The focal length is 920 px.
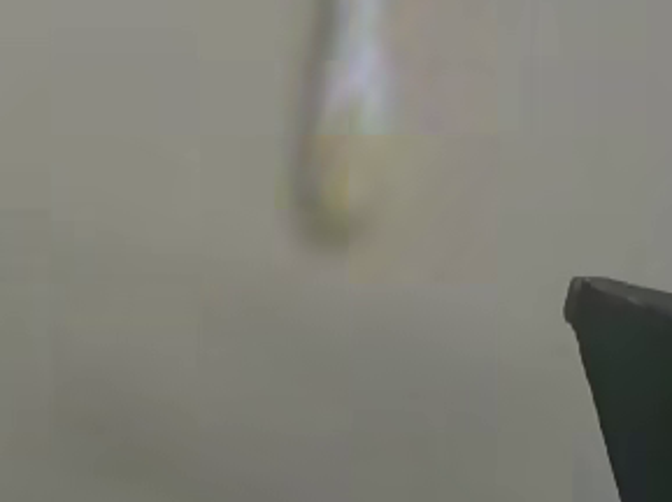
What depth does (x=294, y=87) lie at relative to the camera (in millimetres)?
194

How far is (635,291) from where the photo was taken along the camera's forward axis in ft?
0.309

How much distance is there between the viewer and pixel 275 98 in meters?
0.192

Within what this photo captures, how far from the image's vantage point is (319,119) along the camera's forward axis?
0.188 metres

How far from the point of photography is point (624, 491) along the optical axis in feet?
0.303

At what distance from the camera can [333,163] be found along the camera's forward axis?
0.181 metres

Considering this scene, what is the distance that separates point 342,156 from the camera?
7.14 inches

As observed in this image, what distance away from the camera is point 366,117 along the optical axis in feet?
0.617

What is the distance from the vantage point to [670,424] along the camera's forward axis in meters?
0.085
